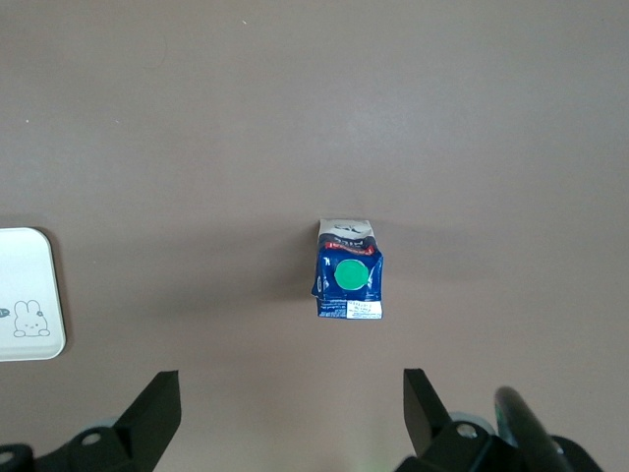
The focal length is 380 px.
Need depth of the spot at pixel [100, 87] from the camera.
561 mm.
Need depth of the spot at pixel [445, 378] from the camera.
636 mm.
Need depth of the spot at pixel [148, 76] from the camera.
557 mm.
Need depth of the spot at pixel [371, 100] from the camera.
559 mm.
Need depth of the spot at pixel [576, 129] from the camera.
562 mm.
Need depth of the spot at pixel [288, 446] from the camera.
664 mm.
